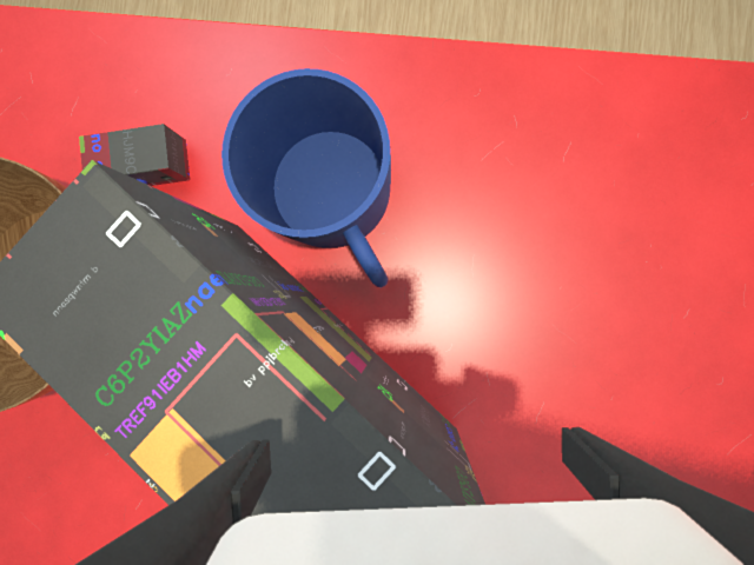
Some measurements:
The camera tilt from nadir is 4 degrees.
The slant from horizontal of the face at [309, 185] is 0 degrees.
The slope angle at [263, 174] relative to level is 87 degrees.
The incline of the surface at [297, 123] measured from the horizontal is 87 degrees.
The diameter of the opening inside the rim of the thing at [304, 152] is 86 millimeters.
